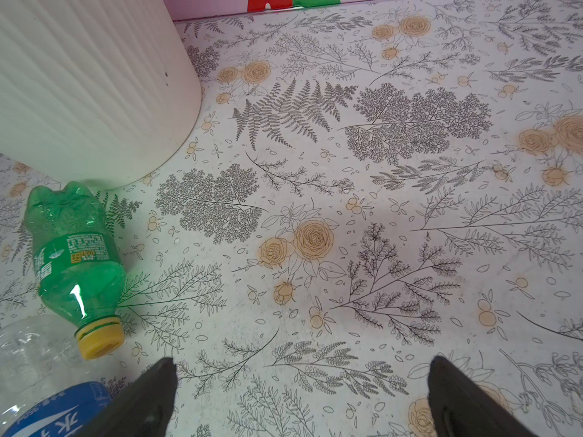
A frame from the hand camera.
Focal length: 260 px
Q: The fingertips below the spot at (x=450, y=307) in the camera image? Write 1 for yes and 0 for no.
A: 1
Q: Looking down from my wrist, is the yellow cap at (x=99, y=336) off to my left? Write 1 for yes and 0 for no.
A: 1
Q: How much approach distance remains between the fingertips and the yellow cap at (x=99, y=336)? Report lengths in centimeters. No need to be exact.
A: roughly 9 centimeters
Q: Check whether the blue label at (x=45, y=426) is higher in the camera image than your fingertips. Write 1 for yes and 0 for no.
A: 0
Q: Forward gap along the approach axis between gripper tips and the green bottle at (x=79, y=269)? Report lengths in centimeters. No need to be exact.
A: roughly 12 centimeters
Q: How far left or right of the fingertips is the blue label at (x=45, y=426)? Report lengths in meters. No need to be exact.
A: left by 0.17 meters
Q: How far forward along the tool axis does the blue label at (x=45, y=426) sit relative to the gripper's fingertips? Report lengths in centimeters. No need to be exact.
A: roughly 4 centimeters
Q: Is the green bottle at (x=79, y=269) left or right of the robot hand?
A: left
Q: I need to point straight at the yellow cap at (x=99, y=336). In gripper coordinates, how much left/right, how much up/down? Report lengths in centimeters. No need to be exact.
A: left by 16 centimeters / down by 8 centimeters
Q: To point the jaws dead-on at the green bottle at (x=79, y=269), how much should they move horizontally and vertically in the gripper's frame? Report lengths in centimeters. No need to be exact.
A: left by 18 centimeters / down by 4 centimeters
